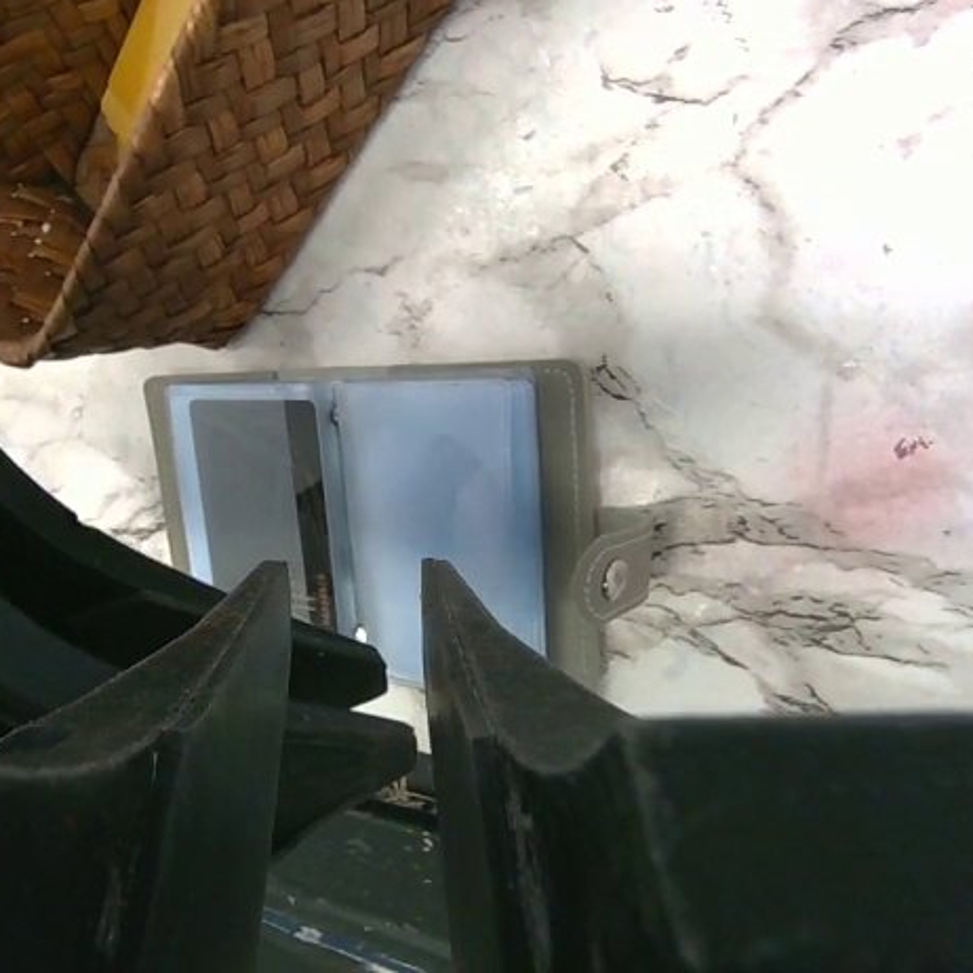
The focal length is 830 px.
**Question:** Suppose the planner flips the frame vertically. Which side, left or right, holds the grey card seen at (243, 491)?
**Answer:** Left.

**Question:** If we cropped this photo down to only its right half, would the grey card seen at (243, 491) still be in it?
**Answer:** No.

**Question:** If this photo were flipped top to bottom, which half would the part of the brown woven three-compartment tray seen at (87, 154) appear in, left or right?
**Answer:** Left.

